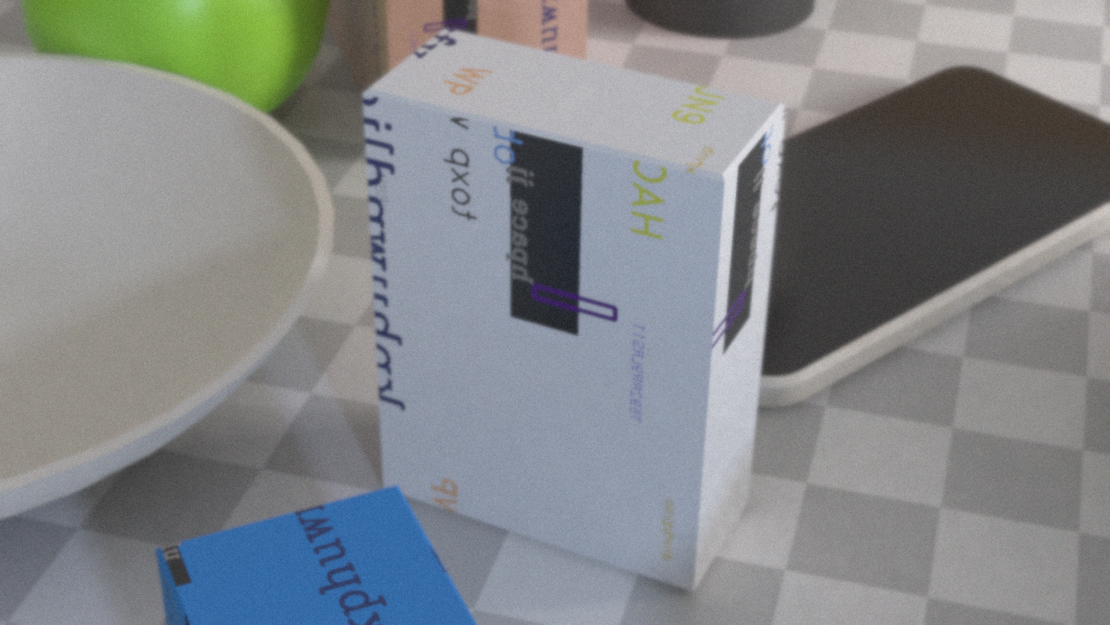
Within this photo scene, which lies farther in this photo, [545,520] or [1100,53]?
[1100,53]

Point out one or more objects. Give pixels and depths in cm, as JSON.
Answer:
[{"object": "box", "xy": [571, 297], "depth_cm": 31.1}]

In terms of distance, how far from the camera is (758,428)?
378 mm

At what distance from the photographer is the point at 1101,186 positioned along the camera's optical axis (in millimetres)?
448

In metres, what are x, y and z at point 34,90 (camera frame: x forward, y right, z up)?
(0.438, -0.128, 0.055)

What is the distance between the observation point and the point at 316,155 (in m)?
0.473

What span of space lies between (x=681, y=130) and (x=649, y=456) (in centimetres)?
6.2

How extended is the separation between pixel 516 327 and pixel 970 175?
0.581 ft

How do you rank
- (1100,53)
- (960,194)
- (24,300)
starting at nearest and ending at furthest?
(24,300) < (960,194) < (1100,53)

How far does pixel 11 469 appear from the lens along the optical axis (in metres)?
0.357

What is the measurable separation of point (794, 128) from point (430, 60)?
0.193 metres

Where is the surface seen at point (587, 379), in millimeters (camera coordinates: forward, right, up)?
(319, 6, -12)

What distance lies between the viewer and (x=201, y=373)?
371mm

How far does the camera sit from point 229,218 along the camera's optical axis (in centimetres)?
40.9

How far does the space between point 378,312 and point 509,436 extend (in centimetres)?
3.4

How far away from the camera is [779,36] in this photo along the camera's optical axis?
537mm

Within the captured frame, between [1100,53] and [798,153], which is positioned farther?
[1100,53]

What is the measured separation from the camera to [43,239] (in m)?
0.426
